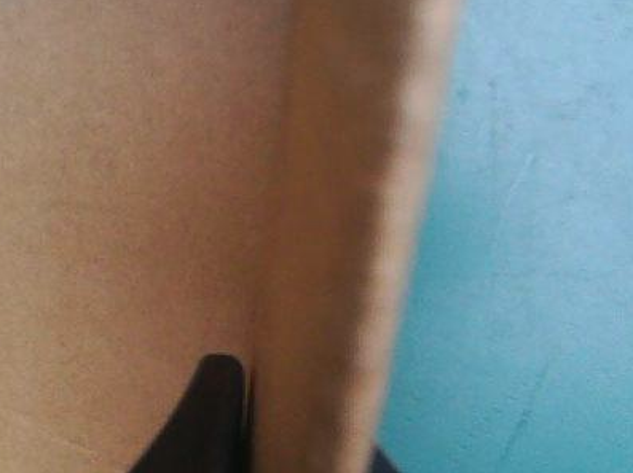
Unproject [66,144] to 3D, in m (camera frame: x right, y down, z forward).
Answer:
(-0.060, -0.022, 0.185)

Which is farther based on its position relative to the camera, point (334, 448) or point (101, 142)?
point (101, 142)

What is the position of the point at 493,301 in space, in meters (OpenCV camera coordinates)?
(0.042, 0.016, 0.195)

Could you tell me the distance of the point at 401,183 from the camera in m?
0.18

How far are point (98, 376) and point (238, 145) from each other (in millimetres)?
69

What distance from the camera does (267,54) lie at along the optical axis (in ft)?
0.58

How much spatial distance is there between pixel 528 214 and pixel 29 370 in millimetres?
128

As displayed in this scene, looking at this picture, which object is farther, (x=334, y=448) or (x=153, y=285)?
(x=153, y=285)

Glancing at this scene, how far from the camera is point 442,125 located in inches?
7.25

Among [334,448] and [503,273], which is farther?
[503,273]

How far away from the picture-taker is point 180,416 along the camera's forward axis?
0.10 m

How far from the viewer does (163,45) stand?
179 mm

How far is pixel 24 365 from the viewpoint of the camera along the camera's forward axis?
0.20 meters

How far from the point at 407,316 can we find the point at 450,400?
0.079ft

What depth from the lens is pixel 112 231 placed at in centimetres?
19.0

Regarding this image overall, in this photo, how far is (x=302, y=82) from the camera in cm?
17.5

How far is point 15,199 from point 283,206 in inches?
2.57

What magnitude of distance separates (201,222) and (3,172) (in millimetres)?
49

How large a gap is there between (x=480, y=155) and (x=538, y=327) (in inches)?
1.74

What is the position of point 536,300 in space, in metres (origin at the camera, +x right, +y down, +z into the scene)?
(0.052, 0.015, 0.195)

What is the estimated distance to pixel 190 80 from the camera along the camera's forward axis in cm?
18.0
